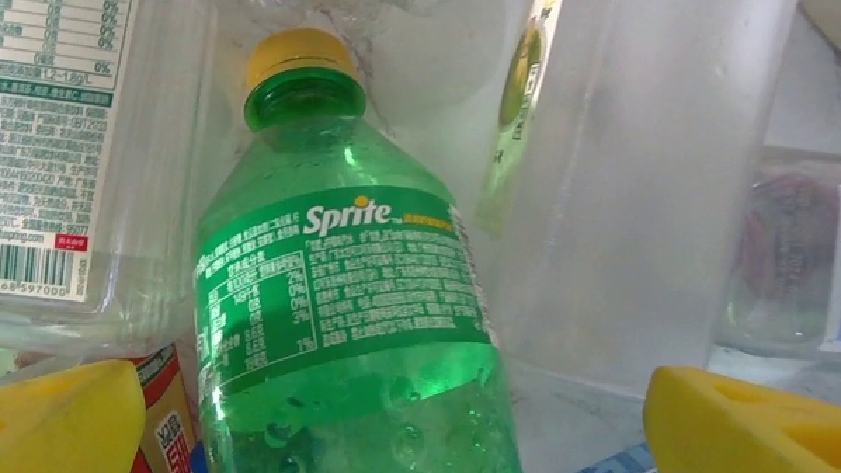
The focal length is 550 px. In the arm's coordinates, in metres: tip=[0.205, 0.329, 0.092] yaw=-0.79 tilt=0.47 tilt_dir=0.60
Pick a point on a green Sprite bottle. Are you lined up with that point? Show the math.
Green Sprite bottle: pixel (350, 316)
Going straight down, the gripper lands at: (394, 393)
Gap right in the picture ~ -0.008 m
Gap up in the picture ~ 0.013 m
Picture right, in the arm's axes = (cos(yaw), sin(yaw)) = (cos(-0.79), sin(-0.79)) = (0.704, -0.710)
Picture up, in the arm's axes = (-sin(yaw), cos(yaw)) = (0.710, 0.704)
Move = gap right * picture right + gap up * picture up = -0.008 * (0.704, -0.710) + 0.013 * (0.710, 0.704) = (0.004, 0.015) m
New position = tip + move = (0.205, 0.329) + (0.004, 0.015) = (0.209, 0.344) m
Distance to move = sqrt(0.004**2 + 0.015**2) = 0.016 m
Lined up (within 0.02 m)? 0.016 < 0.02, so yes
